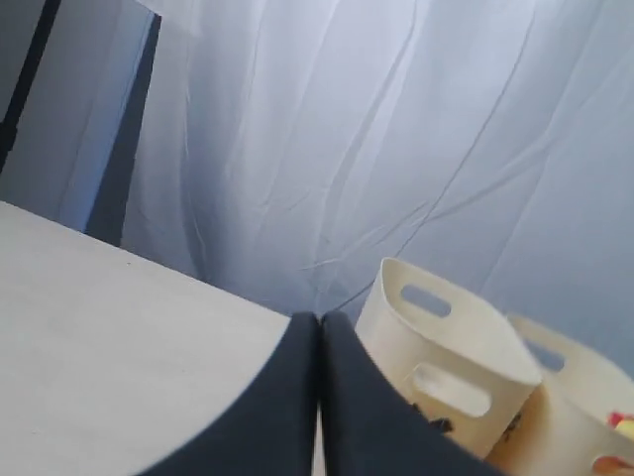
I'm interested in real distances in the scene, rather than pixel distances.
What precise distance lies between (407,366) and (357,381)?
0.427 m

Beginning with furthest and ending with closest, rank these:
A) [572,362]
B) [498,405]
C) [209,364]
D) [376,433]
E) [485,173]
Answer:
[485,173], [572,362], [209,364], [498,405], [376,433]

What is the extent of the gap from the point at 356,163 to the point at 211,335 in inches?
14.71

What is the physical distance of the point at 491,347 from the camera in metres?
0.627

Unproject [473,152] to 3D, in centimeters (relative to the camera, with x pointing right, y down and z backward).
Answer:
(25.2, -10.1, -78.6)

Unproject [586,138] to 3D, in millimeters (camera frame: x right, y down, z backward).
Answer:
(431, -122, -785)

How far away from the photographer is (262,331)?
65.5 centimetres

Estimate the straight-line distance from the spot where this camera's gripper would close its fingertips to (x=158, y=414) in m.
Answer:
0.380

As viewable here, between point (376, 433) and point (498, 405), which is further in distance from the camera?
point (498, 405)

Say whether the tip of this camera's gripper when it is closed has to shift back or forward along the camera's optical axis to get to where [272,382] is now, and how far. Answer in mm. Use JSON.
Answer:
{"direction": "back", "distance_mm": 36}

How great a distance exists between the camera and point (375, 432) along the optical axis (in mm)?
69

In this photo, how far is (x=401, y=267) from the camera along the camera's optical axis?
702mm

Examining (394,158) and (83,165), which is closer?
(394,158)

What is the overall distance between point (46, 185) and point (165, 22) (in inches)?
17.73

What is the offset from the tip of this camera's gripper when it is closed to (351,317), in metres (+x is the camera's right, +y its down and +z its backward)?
(0.062, 0.156, -0.772)

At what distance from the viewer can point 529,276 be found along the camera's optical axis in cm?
84.7

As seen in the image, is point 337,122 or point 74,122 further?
point 74,122

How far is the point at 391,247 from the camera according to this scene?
0.842m

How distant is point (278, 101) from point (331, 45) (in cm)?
12.5

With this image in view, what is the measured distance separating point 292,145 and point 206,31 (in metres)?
0.243

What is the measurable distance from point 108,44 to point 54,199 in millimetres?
351

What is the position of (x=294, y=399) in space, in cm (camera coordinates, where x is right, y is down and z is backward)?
(-0.3, 2.9, -7.8)

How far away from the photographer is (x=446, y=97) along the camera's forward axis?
30.18 inches

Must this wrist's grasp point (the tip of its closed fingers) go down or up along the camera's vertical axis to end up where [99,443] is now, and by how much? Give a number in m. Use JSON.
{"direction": "down", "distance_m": 0.146}

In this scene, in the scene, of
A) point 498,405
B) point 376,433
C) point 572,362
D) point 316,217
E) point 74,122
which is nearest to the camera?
point 376,433

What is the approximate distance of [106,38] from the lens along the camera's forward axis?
94.2cm

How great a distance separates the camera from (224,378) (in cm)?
52.7
